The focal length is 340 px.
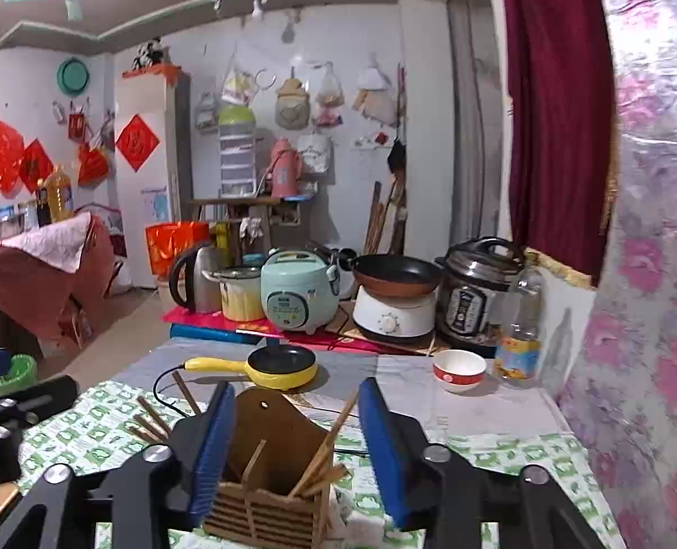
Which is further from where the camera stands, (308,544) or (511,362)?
(511,362)

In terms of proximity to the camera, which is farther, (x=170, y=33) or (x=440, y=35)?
(x=170, y=33)

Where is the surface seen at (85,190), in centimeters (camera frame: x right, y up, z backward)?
(-215.7, 78.8, -233.0)

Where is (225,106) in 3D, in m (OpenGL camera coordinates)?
(-0.793, 1.261, -2.214)

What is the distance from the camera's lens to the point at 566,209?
691mm

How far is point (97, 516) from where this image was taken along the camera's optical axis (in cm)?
5.4

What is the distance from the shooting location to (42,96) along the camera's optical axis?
5.398ft

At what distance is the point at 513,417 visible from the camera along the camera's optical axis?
55.1cm

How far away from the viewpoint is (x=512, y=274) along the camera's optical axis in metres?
0.796

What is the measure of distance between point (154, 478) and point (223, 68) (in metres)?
2.754

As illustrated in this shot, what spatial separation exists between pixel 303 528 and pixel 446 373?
454 millimetres

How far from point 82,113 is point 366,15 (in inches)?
94.65

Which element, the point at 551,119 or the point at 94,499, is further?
the point at 551,119

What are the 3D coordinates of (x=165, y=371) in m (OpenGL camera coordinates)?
(-0.400, -0.222, -0.703)

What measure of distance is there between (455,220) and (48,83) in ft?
10.751

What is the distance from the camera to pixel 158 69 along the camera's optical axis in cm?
187.0

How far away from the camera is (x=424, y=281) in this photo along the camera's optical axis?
2.805 ft

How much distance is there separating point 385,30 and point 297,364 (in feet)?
7.509

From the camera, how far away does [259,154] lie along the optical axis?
2244mm

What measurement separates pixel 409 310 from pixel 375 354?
0.453 feet

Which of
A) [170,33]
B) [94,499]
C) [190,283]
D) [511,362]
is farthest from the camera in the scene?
[170,33]

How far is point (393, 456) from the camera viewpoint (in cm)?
8.5

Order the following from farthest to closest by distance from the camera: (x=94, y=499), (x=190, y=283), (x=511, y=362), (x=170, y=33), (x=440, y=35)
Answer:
1. (x=170, y=33)
2. (x=440, y=35)
3. (x=190, y=283)
4. (x=511, y=362)
5. (x=94, y=499)
